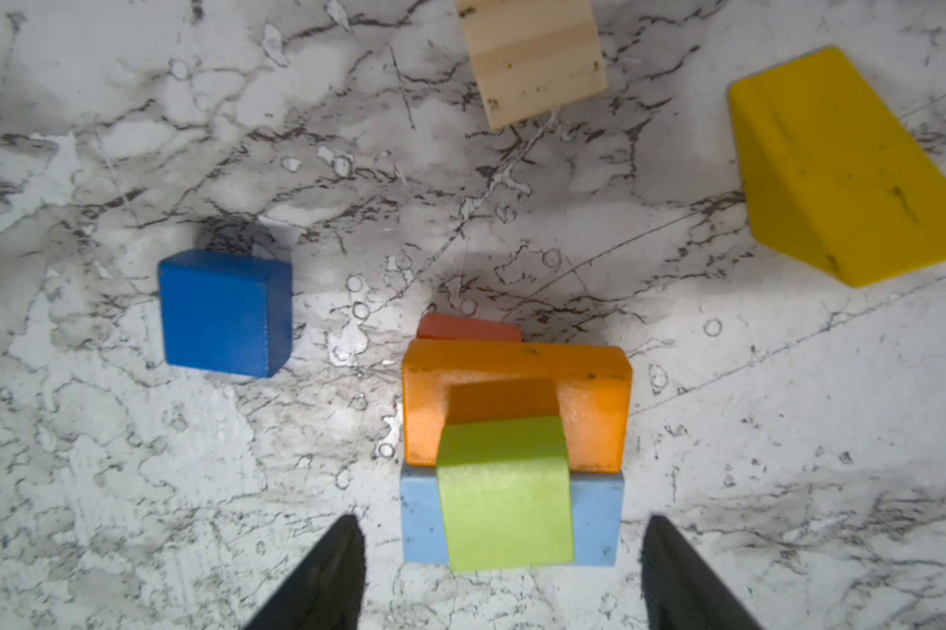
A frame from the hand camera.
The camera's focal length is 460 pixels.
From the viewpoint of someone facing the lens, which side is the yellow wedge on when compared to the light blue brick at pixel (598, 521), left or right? Left.
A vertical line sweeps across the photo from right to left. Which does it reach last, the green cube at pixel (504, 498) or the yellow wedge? The green cube.
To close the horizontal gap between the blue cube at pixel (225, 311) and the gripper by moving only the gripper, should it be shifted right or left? Left.
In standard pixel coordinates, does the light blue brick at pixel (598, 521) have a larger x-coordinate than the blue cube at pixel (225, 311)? Yes.
